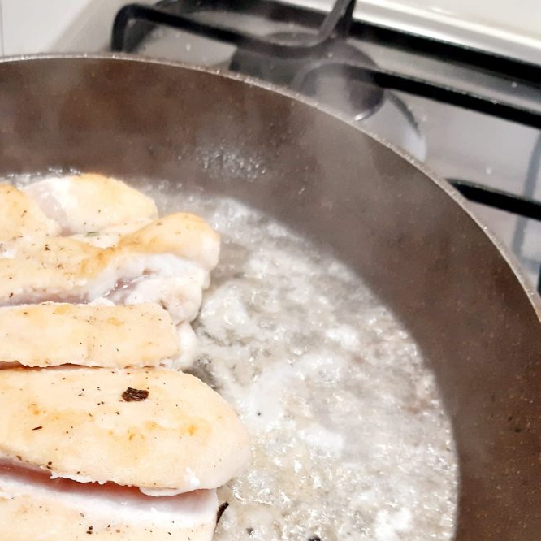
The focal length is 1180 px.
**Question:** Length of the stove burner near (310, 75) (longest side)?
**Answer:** About 68 millimetres

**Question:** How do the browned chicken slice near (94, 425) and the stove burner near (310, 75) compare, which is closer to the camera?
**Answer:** The browned chicken slice

